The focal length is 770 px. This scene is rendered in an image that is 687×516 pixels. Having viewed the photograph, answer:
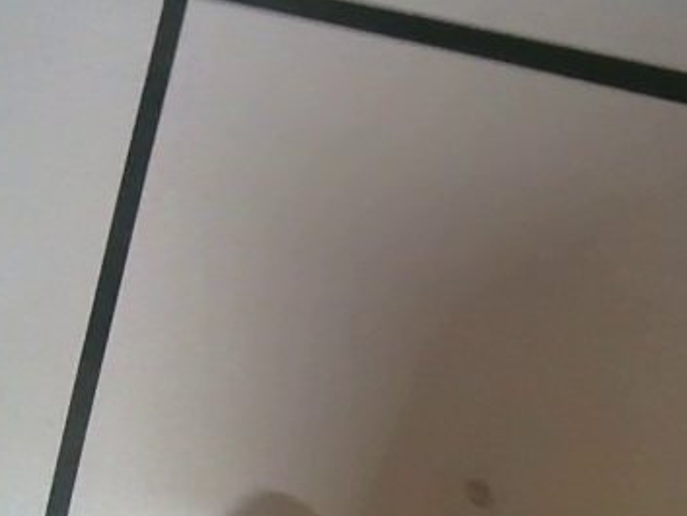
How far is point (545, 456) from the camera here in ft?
0.334

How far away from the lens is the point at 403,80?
0.353 ft

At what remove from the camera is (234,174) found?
11.4 centimetres

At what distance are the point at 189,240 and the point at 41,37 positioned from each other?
0.040 meters

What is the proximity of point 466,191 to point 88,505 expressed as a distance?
76 millimetres

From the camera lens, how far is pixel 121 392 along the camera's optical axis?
0.387 ft

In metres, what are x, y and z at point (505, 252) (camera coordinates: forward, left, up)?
(0.104, -0.022, 0.001)

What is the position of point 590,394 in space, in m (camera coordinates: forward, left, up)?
(0.100, -0.033, -0.018)

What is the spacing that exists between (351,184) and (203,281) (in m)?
0.027

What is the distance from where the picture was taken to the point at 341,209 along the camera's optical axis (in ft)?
0.359

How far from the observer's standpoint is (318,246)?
0.110 m

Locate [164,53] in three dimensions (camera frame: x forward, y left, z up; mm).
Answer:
(117, 27, 30)

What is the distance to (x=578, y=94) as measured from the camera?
102 mm

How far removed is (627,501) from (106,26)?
10.2 cm

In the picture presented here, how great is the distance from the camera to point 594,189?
0.101 meters

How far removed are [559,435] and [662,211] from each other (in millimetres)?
32

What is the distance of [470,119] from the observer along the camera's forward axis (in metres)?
0.105
